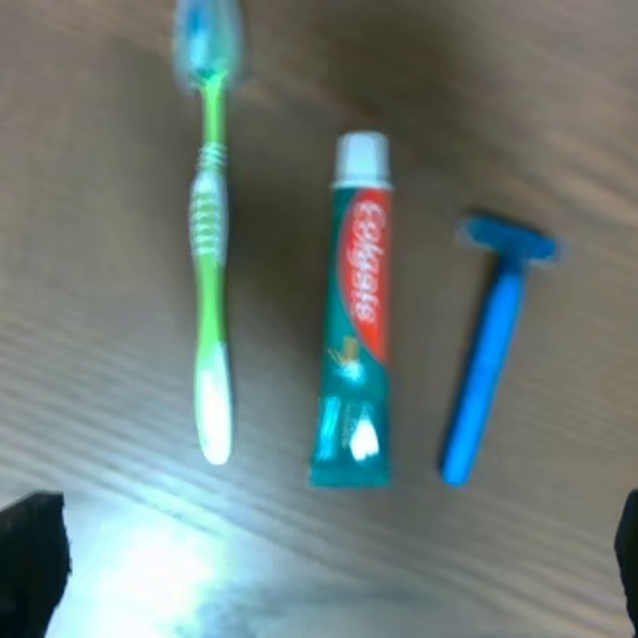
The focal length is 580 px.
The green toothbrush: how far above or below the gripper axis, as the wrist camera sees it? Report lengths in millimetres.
Up 78 mm
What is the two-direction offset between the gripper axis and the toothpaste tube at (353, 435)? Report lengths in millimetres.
Right 10 mm / down 75 mm
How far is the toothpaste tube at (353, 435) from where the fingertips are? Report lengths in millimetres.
About 144 mm
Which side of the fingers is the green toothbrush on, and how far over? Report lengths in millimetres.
Left 47 mm
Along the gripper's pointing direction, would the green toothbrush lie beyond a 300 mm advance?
No
